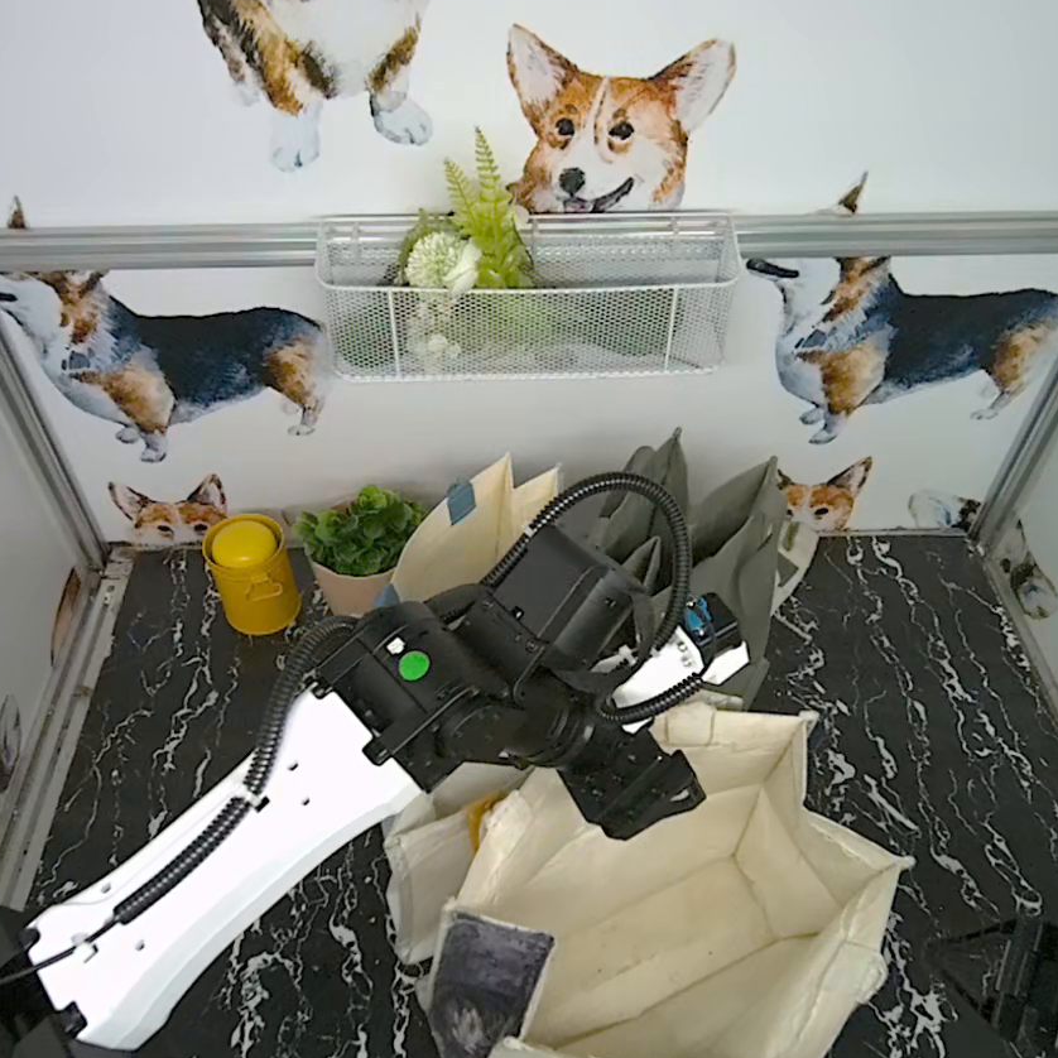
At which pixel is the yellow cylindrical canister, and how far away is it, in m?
(256, 583), 1.081 m
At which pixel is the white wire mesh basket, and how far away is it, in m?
(510, 306), 0.868 m
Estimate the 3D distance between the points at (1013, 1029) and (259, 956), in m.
0.650
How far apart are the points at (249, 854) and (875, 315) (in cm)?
92.8
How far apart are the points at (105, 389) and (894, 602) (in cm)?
98.4
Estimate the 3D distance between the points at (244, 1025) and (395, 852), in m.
0.279
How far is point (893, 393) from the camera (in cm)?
112.0
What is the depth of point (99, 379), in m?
1.080
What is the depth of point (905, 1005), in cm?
86.3
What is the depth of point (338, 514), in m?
1.044
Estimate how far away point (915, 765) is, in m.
1.028
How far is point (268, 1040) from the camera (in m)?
0.850
